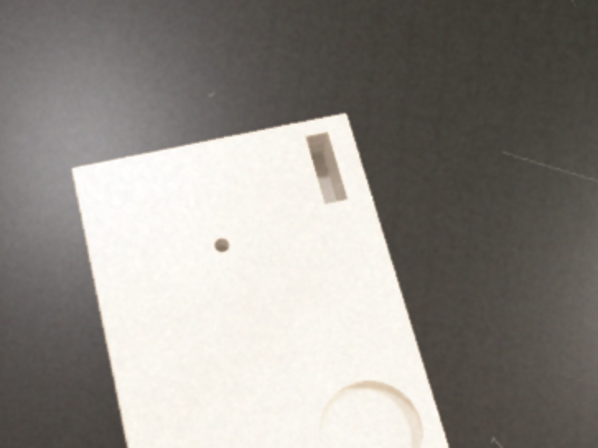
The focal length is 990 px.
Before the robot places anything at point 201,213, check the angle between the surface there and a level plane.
0°
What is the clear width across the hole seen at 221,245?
0.5 cm
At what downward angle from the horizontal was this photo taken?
66°
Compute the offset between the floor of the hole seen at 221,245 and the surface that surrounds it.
0.6 cm
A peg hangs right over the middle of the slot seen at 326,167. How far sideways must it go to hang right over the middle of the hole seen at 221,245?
4.1 cm
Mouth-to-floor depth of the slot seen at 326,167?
1.5 cm
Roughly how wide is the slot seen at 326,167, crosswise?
0.7 cm
